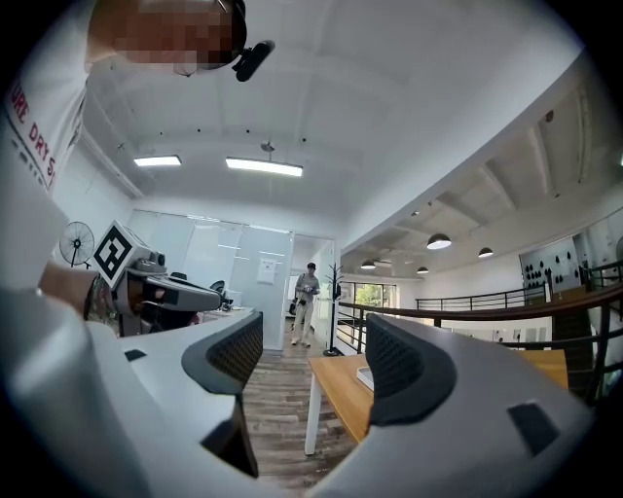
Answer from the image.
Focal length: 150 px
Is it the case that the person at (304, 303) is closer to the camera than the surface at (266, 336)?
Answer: no
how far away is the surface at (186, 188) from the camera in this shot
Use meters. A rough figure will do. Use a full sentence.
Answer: The z-distance from the camera to the surface at (186, 188) is 2.78 meters.
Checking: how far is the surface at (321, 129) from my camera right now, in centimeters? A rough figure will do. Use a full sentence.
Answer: The surface at (321, 129) appears at a camera distance of 223 centimeters.
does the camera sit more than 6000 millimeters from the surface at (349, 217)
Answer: no
